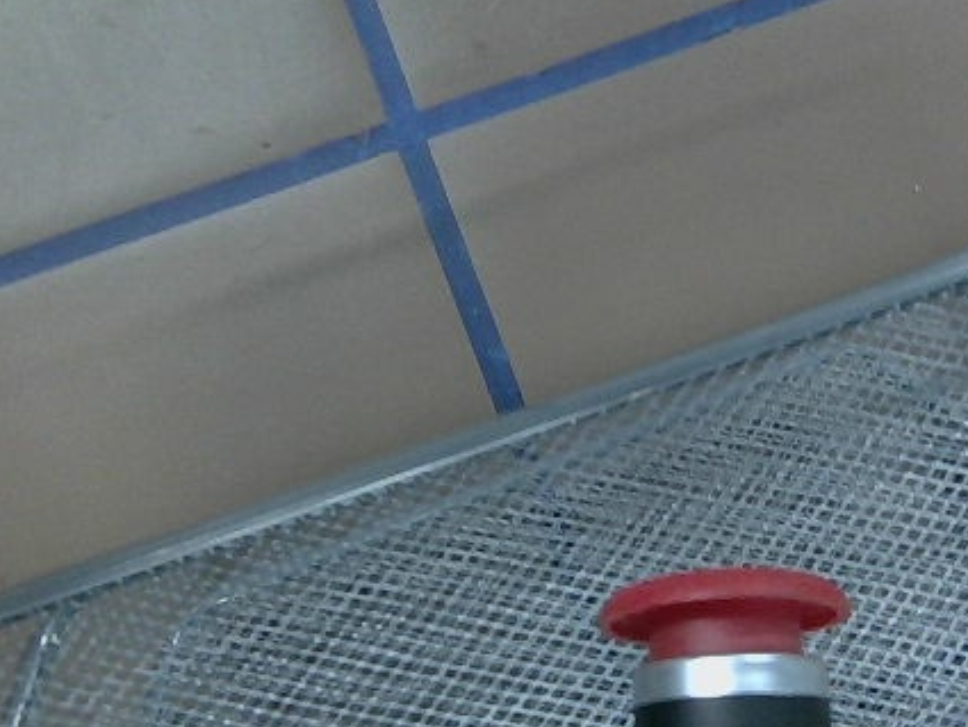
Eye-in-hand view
The width of the red cap is 0.012 meters.
Based on the photo, the length of the red cap is estimated at 0.037 meters.
